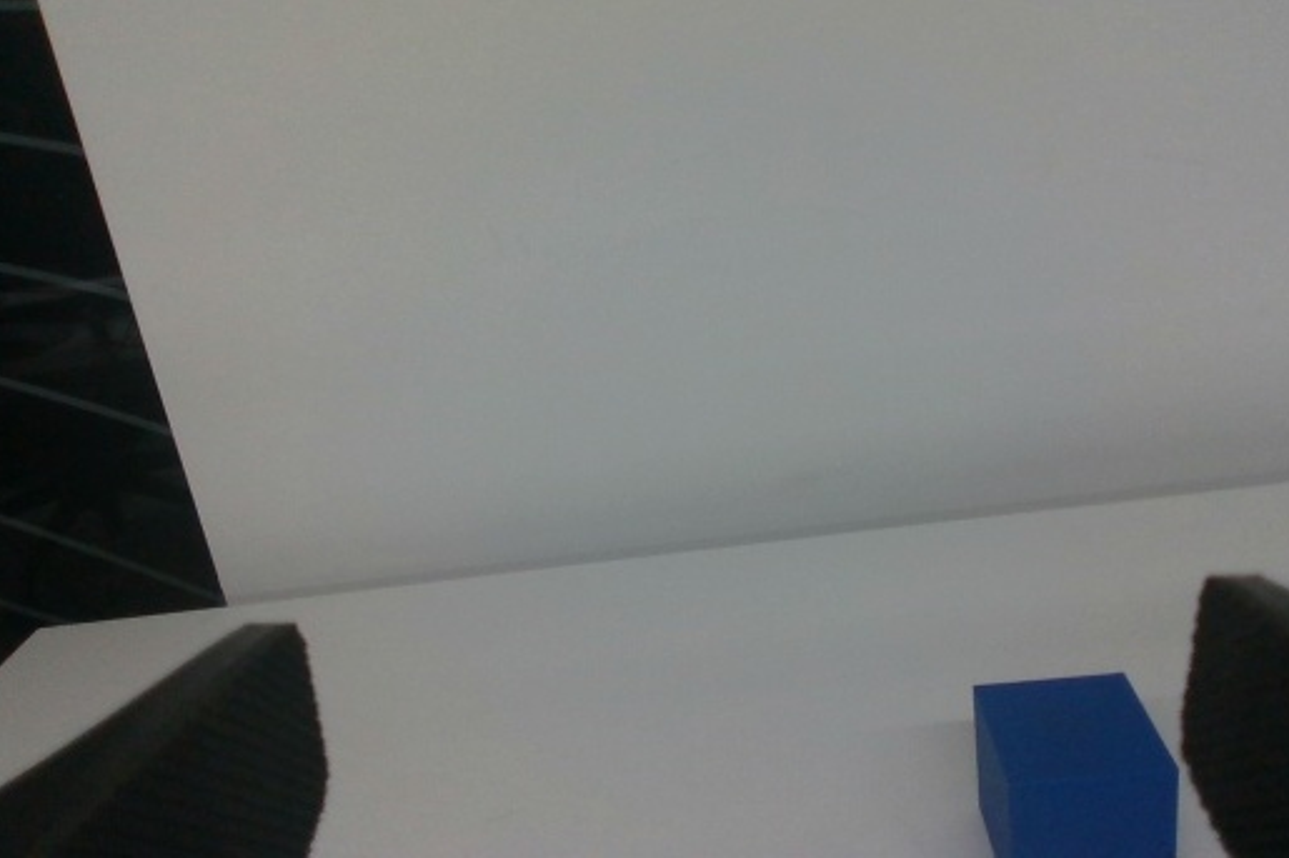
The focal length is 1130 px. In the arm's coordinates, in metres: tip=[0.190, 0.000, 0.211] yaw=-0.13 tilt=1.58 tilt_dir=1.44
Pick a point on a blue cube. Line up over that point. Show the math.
Blue cube: at (1072, 756)
Going straight down, the gripper lands: below the picture
Error right in the picture ≈ 0.092 m
Error up in the picture ≈ 0.173 m
Picture right, in the arm's axes = (cos(yaw), sin(yaw)) = (cos(-0.13), sin(-0.13)) = (0.992, -0.130)
Picture up, in the arm's axes = (-sin(yaw), cos(yaw)) = (0.130, 0.992)
Move = error right × picture right + error up × picture up = 0.092 × (0.992, -0.130) + 0.173 × (0.130, 0.992) = (0.114, 0.160) m
New position = tip + move = (0.190, 0.000) + (0.114, 0.160) = (0.304, 0.160) m
Distance to move = √(0.114² + 0.160²) = 0.196 m
Lined up already (within 0.02 m)? 0.196 ≥ 0.02, so no
